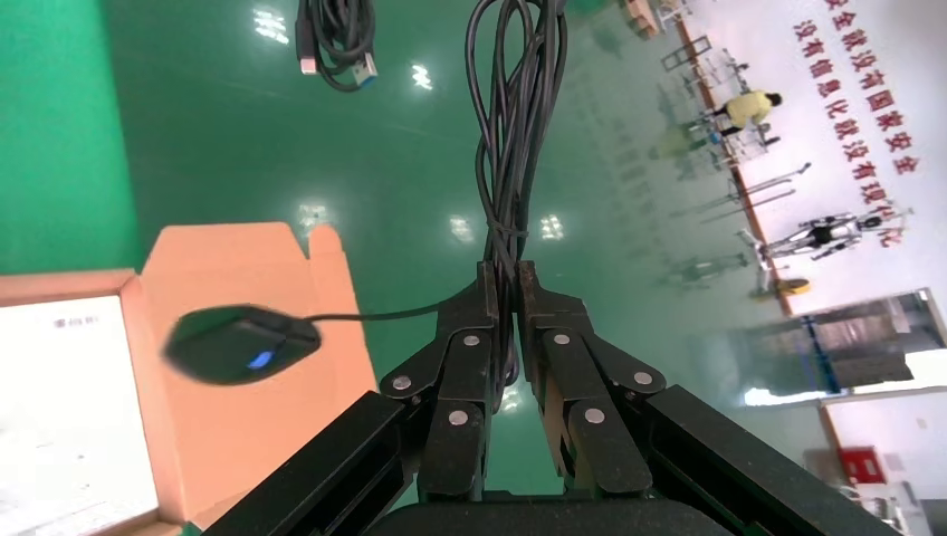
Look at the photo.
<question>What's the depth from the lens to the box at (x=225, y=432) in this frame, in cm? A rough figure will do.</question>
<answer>45 cm</answer>
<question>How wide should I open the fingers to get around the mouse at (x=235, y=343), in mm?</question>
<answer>79 mm</answer>
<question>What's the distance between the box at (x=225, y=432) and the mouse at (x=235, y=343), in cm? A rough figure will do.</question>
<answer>9 cm</answer>
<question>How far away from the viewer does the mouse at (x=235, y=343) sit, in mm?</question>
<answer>482 mm</answer>
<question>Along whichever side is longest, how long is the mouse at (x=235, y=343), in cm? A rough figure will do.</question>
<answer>15 cm</answer>
